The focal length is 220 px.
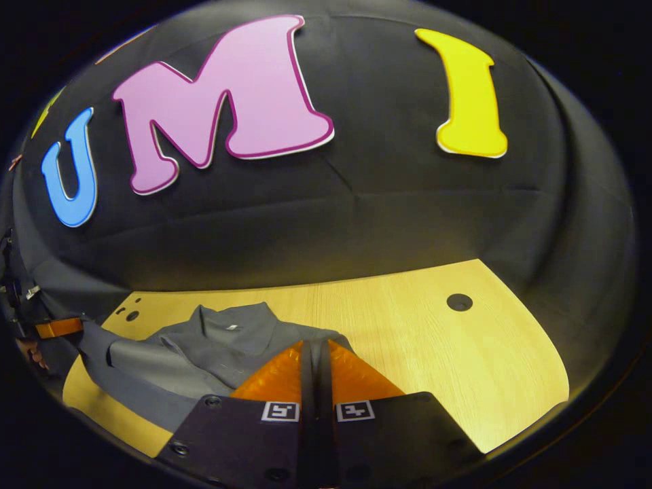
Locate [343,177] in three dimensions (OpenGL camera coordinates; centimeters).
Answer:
(2.8, 11.2, -30.9)

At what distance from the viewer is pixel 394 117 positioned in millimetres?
249

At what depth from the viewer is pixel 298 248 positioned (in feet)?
1.31

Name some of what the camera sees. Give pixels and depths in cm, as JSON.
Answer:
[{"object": "shirt", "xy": [214, 339], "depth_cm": 34.6}]

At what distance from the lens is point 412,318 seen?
35.0cm

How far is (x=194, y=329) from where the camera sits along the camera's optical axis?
367 mm

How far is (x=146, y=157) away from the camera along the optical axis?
0.24 metres

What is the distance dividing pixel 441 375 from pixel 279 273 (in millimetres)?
378

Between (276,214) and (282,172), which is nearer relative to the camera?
(282,172)

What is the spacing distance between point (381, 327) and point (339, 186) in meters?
0.27

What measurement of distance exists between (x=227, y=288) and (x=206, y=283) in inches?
2.21

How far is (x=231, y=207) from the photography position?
0.33 m

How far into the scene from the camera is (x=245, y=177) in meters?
0.29

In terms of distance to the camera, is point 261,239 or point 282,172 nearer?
point 282,172

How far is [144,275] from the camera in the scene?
435 millimetres

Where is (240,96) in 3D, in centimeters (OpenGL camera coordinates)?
(-10.8, 22.6, -20.8)

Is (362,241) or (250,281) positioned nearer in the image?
(362,241)

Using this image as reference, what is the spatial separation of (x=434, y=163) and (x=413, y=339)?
1.060 ft
